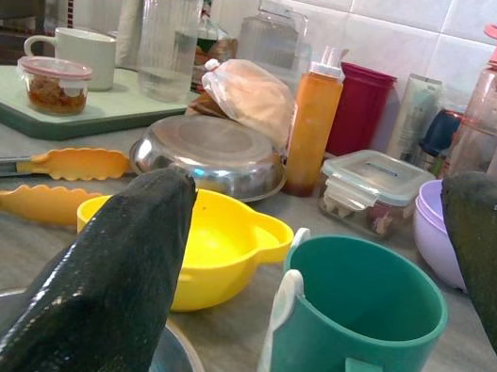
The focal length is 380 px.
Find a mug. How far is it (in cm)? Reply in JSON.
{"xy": [349, 340], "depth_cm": 14.8}
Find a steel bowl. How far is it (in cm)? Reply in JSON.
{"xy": [231, 160], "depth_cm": 40.3}
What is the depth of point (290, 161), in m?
0.480
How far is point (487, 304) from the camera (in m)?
0.078
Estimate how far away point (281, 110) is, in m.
0.529
